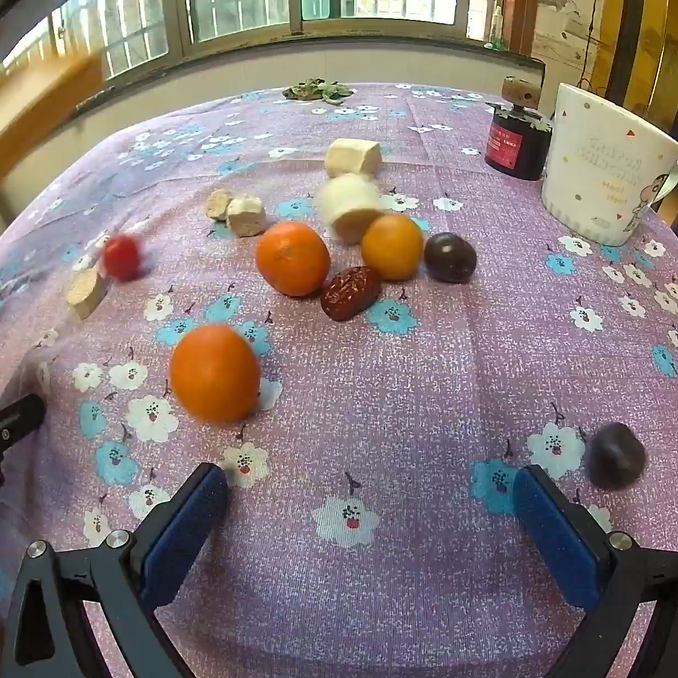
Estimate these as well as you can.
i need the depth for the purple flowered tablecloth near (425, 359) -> roughly 0.139 m
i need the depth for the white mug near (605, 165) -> roughly 0.148 m
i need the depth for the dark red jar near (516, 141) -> roughly 0.219 m
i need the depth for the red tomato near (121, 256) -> roughly 0.150 m
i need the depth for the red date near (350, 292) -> roughly 0.146 m
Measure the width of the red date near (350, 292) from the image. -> roughly 0.021 m
